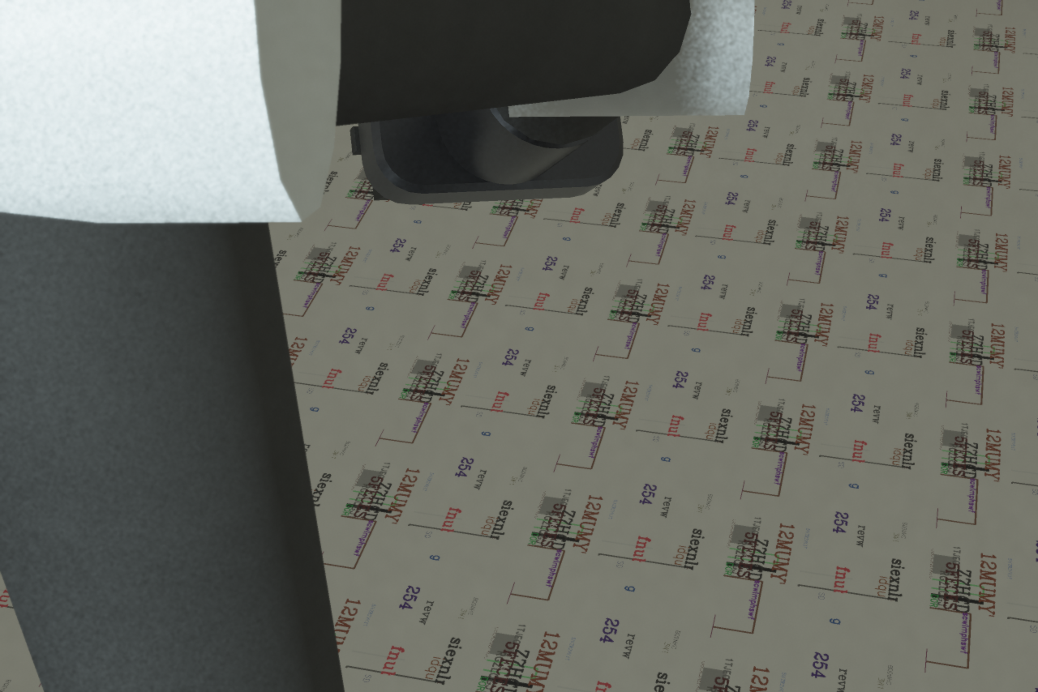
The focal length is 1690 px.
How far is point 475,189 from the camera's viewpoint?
652 mm

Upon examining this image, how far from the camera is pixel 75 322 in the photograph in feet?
0.721

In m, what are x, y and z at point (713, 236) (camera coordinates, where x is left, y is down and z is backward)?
(-0.295, -0.167, -2.562)

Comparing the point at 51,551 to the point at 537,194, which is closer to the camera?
the point at 51,551

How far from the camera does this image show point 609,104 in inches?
20.65

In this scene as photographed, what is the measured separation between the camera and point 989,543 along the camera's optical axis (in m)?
2.012

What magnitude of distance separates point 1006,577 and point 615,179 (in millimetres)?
1002

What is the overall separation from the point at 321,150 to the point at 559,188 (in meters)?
0.443

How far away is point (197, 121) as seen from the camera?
18.8 cm

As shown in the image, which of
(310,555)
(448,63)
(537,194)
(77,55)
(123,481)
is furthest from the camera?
(537,194)

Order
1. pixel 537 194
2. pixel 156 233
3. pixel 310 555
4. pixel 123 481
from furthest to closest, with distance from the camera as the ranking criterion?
pixel 537 194 > pixel 310 555 > pixel 123 481 > pixel 156 233

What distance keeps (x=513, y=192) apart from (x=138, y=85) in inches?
18.96

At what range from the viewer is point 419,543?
80.17 inches

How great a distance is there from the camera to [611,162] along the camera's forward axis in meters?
0.669

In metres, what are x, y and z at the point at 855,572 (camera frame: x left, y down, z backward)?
(-0.395, 0.266, -1.978)

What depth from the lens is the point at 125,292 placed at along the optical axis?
0.718 ft

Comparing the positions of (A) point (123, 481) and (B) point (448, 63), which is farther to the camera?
(B) point (448, 63)

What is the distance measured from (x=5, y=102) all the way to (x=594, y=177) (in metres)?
0.490

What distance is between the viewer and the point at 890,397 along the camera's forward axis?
2239 millimetres

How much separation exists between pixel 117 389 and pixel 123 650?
5.6 cm

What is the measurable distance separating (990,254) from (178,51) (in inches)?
96.06

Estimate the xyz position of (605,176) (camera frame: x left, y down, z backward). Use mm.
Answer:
(-34, -67, -669)

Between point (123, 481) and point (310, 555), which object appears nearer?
point (123, 481)
